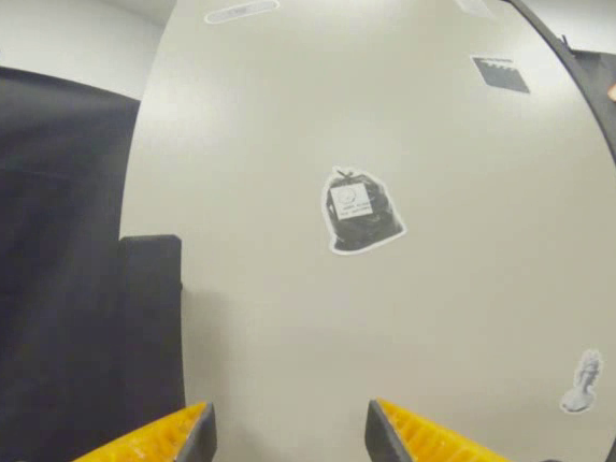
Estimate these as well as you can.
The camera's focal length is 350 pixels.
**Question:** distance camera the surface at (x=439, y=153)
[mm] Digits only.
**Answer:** 206

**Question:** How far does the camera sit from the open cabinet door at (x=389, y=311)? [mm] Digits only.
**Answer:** 181

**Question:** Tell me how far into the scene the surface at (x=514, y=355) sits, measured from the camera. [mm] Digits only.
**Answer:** 163

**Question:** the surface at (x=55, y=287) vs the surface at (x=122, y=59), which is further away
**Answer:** surface at (x=122, y=59)

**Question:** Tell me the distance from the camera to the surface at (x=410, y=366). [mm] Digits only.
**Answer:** 169

